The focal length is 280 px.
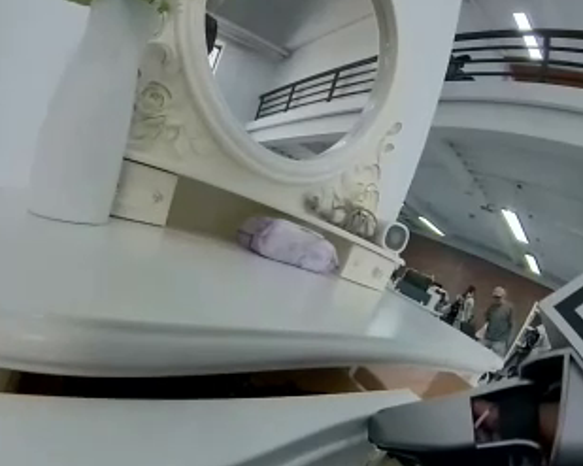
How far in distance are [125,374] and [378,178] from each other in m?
0.742

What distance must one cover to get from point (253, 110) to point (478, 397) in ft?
20.544

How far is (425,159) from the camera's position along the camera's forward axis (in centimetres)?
404.1

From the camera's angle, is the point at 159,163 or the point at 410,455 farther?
the point at 159,163

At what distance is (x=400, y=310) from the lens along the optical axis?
506 millimetres

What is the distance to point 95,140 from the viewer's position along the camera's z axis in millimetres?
244

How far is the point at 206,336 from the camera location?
127 millimetres

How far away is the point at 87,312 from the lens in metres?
0.097

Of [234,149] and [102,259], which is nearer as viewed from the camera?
[102,259]

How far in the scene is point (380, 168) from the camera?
750 mm

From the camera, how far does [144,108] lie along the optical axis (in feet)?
1.398

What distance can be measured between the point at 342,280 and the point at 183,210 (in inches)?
13.28

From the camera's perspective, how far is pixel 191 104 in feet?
1.561

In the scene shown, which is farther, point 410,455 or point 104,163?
point 104,163

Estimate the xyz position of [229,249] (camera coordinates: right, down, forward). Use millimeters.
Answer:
(-85, 21, 389)

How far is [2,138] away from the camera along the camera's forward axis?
1.029 feet

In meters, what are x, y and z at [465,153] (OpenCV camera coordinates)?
(2.093, -1.036, 3.472)

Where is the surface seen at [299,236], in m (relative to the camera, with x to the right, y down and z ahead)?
(0.012, 0.006, 0.477)

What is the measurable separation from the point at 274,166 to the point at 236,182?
8.2 centimetres

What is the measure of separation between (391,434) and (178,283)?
6.60 inches

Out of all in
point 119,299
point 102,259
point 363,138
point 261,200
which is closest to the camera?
point 119,299

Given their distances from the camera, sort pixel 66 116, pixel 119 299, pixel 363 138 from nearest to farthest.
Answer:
pixel 119 299 < pixel 66 116 < pixel 363 138

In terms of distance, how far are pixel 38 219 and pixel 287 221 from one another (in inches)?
13.97
